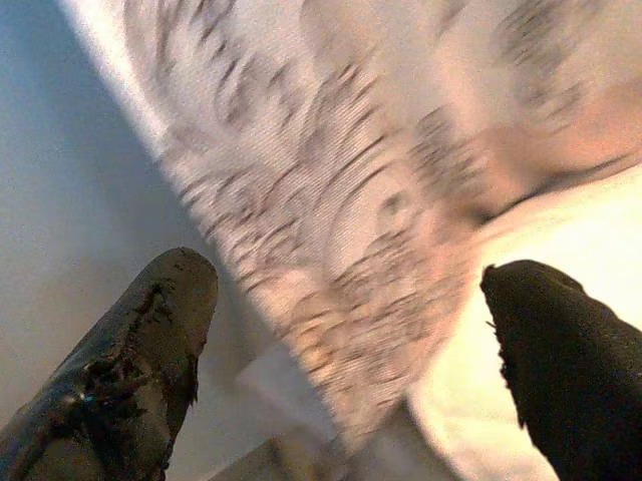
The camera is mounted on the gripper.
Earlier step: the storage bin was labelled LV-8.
Of the two, the spot at pixel x=15, y=230 and the point at x=331, y=200, which one is farther back? Reply in plain English.
=> The farther one is the spot at pixel x=15, y=230.
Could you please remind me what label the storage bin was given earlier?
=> LV-8
How much distance separates the camera from the spot at pixel x=197, y=57? Round it. Reply in plain English.
=> About 14 centimetres.
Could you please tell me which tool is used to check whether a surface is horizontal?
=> A spirit level
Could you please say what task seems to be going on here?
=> The gripper seems to be handling or moving fabric.
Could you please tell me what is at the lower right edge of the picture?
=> A dark gripper finger
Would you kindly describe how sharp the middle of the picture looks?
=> The middle looks blurry, as if from motion.
